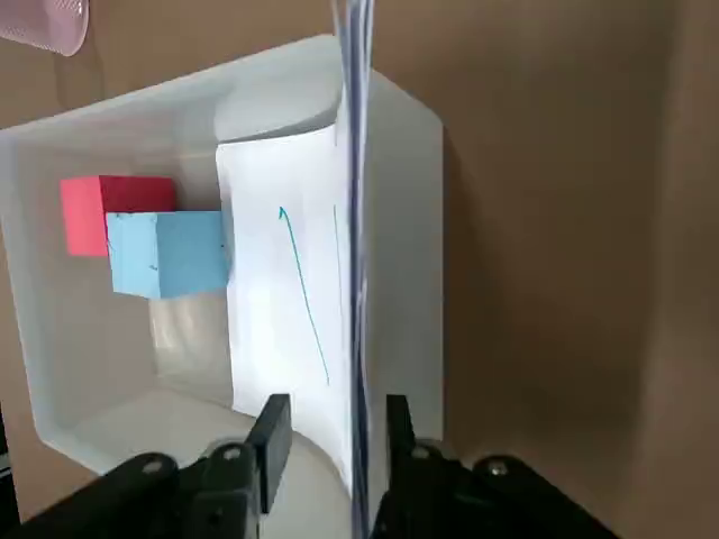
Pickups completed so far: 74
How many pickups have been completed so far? So far, 74 pickups have been completed.
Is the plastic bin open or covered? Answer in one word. Open
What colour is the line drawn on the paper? Teal green
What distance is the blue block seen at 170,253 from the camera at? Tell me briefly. Roughly 30.3 cm from the viewpoint.
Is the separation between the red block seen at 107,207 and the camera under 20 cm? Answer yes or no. no
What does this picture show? A black gripper is positioned around the edge of some white paper over a whitish plastic bin that also holds a red block and a blue block, on a brown surface.
